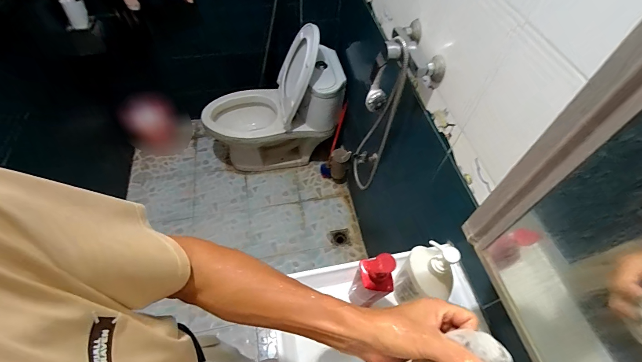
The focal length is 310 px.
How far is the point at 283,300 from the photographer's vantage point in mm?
378

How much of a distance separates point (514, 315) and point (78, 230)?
0.55 m

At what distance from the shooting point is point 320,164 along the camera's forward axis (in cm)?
192.6

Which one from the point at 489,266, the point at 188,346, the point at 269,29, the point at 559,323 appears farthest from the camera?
the point at 269,29

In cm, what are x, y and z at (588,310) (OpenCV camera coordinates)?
(67.9, 32.8, 79.4)

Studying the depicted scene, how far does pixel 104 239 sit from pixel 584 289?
1.03 meters

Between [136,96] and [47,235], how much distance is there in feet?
6.41

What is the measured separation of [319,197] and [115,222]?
151.3 cm

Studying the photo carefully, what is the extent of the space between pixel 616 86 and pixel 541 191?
134mm

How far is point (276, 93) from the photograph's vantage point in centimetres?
177.1

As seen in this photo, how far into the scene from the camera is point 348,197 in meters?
1.83

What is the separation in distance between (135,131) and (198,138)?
0.35m

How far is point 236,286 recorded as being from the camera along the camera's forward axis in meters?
0.39

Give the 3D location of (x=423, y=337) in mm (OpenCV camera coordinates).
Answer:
(107, 163, 327)

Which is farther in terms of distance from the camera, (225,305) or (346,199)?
(346,199)

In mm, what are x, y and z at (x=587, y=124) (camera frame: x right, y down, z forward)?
(252, -53, 296)

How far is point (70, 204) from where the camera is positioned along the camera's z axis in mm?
281

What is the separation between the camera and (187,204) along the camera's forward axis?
175.7 centimetres

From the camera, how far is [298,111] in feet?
4.92

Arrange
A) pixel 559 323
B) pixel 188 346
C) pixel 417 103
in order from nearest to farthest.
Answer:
pixel 188 346 → pixel 559 323 → pixel 417 103

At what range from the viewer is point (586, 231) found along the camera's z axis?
0.78 metres

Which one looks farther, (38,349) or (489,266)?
(489,266)

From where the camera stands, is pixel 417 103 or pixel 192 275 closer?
pixel 192 275
